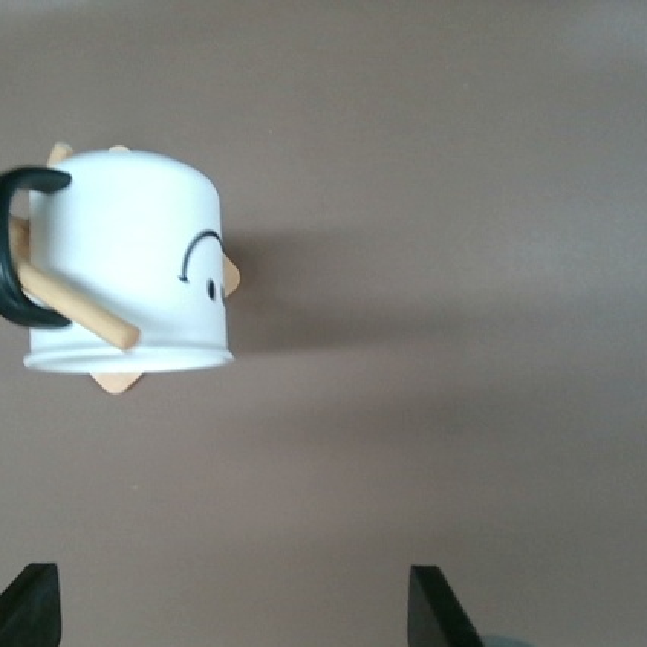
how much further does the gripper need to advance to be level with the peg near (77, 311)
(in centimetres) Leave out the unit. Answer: 5.6
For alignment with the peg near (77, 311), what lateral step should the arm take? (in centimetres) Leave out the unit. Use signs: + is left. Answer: 6.0
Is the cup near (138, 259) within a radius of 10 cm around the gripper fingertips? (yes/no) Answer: no
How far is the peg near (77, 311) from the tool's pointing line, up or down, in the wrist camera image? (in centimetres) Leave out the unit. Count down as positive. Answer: -8.0
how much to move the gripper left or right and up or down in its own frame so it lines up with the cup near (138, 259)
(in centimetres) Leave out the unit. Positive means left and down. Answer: (4.7, -10.3)
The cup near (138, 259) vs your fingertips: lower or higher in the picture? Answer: higher
